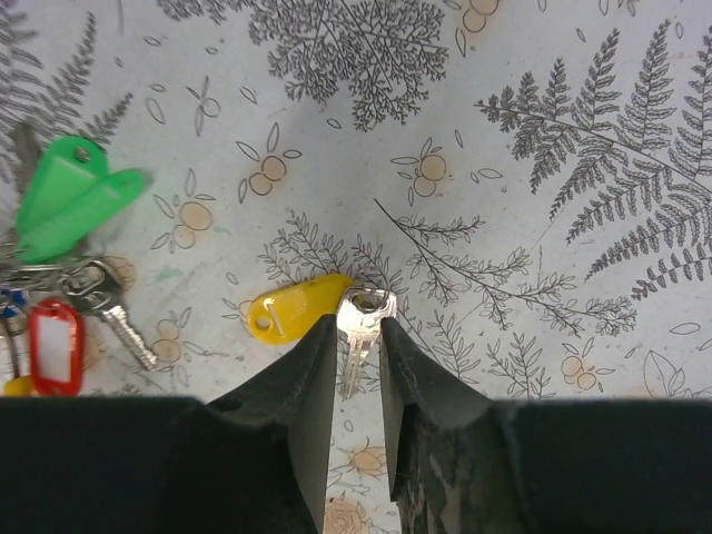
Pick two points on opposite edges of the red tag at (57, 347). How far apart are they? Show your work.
Actual span ≈ 2.3 cm
Opposite edges: (30, 347), (82, 347)
Span in pixels = 82 - 30 = 52 px
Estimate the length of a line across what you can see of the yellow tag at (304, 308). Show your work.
Actual span ≈ 4.0 cm
Opposite edges: (248, 326), (340, 298)
Span in pixels = √((340 - 248)² + (326 - 298)²) = 96 px
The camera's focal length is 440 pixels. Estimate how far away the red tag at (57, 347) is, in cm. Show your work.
Depth = focal length × actual span / span in pixels = 440 × 2.3 / 52 = 19.5 cm
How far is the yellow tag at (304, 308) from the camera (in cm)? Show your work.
Depth = focal length × actual span / span in pixels = 440 × 4.0 / 96 = 18.3 cm
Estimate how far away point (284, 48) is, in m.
0.154
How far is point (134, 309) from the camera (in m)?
0.181
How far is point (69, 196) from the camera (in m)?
0.161
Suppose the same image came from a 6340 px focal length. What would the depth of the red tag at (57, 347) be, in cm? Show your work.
Depth = focal length × actual span / span in pixels = 6340 × 2.3 / 52 = 280.4 cm
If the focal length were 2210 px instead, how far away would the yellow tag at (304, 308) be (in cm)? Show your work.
Depth = focal length × actual span / span in pixels = 2210 × 4.0 / 96 = 92.1 cm
